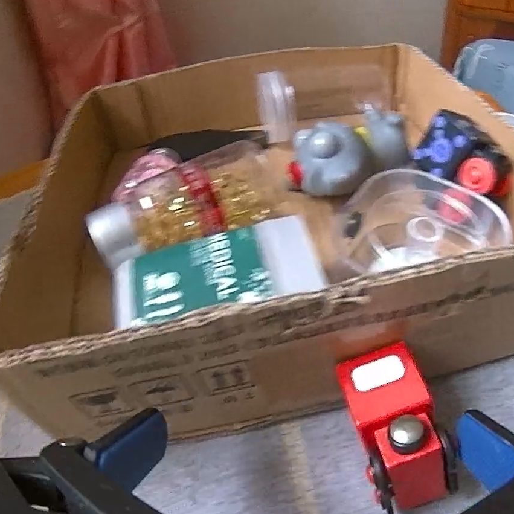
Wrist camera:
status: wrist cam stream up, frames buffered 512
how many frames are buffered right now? 512 frames are buffered.
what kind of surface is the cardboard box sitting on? a greyish fabric-like surface
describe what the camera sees An open cardboard box holds assorted items such as a grey toy, a clear plastic container and a green and white pack, with a red toy vehicle in front of it near the gripper fingers.
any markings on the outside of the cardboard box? Yes, it has faded dark printing, including a symbol with up arrows.
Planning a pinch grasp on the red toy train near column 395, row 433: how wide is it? I'd say 26 millimetres.
